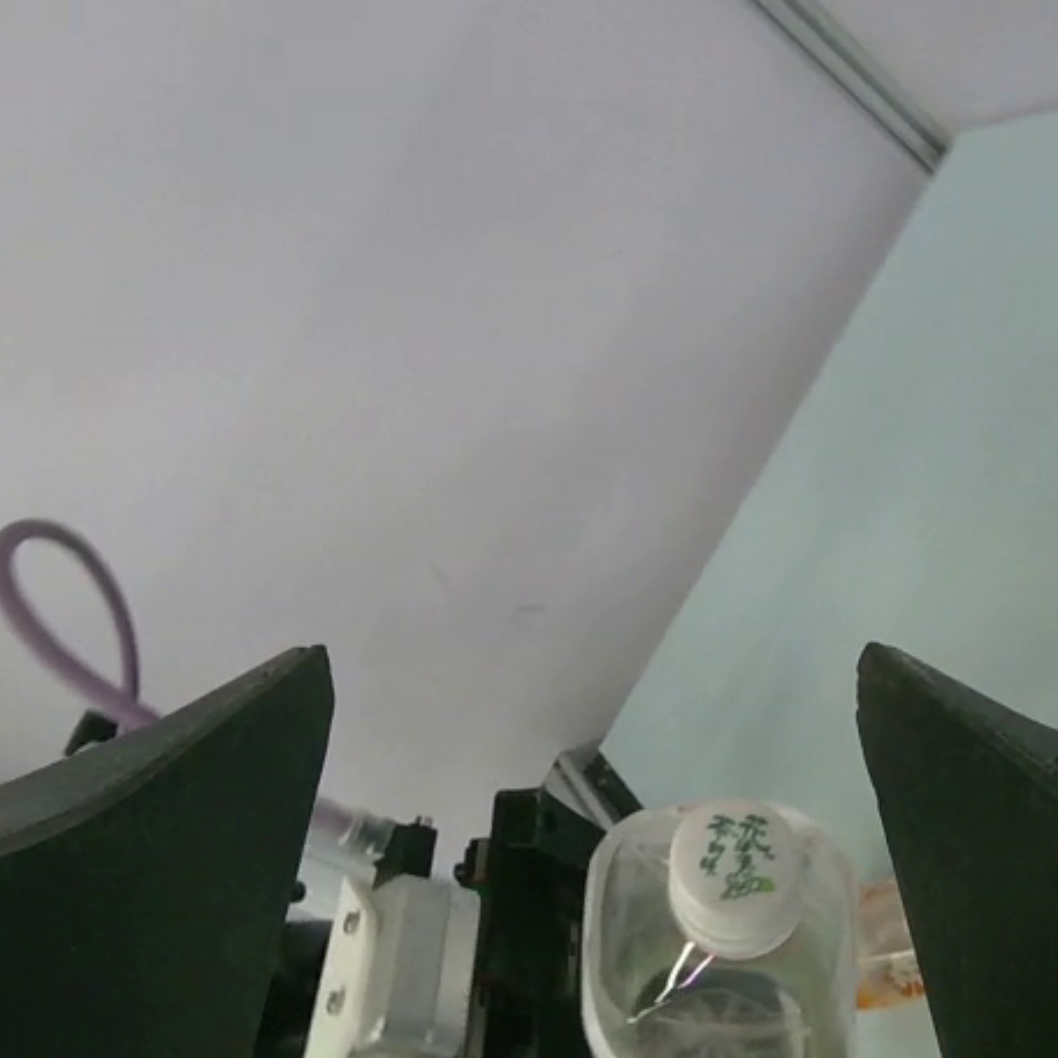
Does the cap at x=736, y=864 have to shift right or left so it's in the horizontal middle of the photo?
Left.
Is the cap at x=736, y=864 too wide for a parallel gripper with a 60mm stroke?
No.
